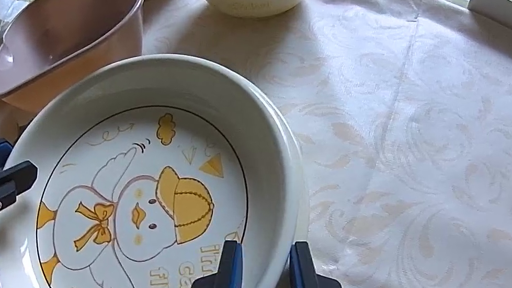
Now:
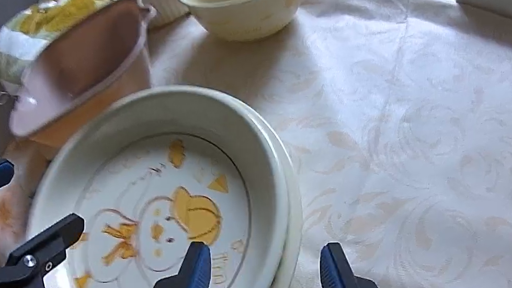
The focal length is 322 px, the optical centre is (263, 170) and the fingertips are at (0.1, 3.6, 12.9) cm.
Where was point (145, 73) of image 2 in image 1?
[138, 39]
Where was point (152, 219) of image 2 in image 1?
[133, 201]
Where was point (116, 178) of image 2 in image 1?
[94, 152]
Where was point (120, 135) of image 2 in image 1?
[103, 104]
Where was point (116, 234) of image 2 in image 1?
[90, 216]
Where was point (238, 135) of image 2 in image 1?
[241, 115]
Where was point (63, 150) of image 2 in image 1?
[38, 116]
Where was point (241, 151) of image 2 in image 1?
[242, 133]
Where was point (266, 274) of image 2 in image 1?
[270, 276]
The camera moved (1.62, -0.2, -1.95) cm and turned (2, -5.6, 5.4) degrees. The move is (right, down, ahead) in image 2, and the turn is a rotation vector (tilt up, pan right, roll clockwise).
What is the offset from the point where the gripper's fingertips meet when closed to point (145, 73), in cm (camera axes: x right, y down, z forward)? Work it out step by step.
In image 1: (138, 39)
Lens distortion: too large to triangulate
Depth ≈ 23.5 cm
Right of the camera ≈ -9.4 cm
Down from the camera ≈ -7.8 cm
Offset = (right, down, depth) − fingertips = (-9.4, -7.8, 23.5) − (0.1, 3.6, 12.9) = (-9.5, -11.4, 10.6) cm
If I closed now, would that point be between the fingertips? no
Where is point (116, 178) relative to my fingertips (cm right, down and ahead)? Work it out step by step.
In image 1: (94, 152)
Lens distortion: too large to triangulate
Depth ≈ 20.5 cm
Right of the camera ≈ -10.1 cm
Down from the camera ≈ 0.5 cm
Offset = (right, down, depth) − fingertips = (-10.1, 0.5, 20.5) − (0.1, 3.6, 12.9) = (-10.2, -3.1, 7.6) cm
If I closed now, would that point be between the fingertips? no
